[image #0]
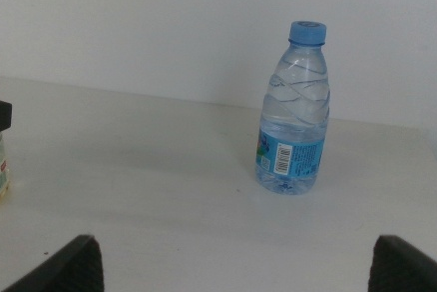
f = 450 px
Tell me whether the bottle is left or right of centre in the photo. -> Right.
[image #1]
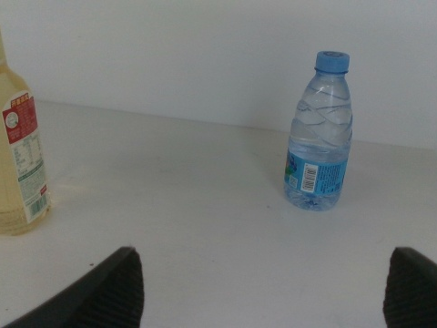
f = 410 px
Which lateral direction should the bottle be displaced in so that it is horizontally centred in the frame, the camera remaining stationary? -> Left.
